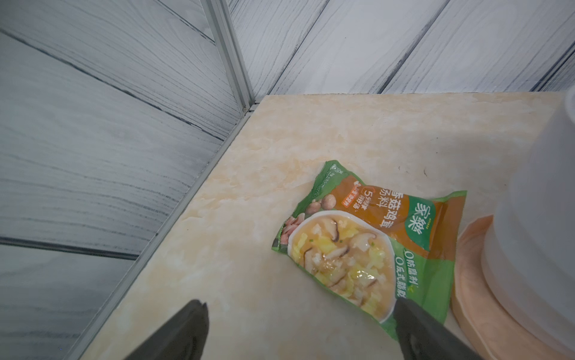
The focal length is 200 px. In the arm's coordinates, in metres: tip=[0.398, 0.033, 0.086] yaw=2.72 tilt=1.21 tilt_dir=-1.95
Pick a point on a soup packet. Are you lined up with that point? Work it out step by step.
Soup packet: pixel (372, 239)
Spot straight below the gripper: (307, 336)
Offset right in the image: about 0.062 m
Offset up in the image: about 0.063 m
Image right, in the arm's axes = (cos(yaw), sin(yaw)) = (cos(2.72), sin(2.72)) = (-0.912, 0.409)
Image up, in the arm's axes = (-sin(yaw), cos(yaw)) = (-0.409, -0.912)
Move = offset right * image right + offset up * image up = 0.062 * (-0.912, 0.409) + 0.063 * (-0.409, -0.912) = (-0.082, -0.032) m
Target = tip + move = (0.398, 0.033) + (-0.082, -0.032) = (0.316, 0.001) m
Length of the move = sqrt((-0.082)^2 + (-0.032)^2) = 0.088 m
Lined up (within 0.02 m)? 0.088 >= 0.02, so no
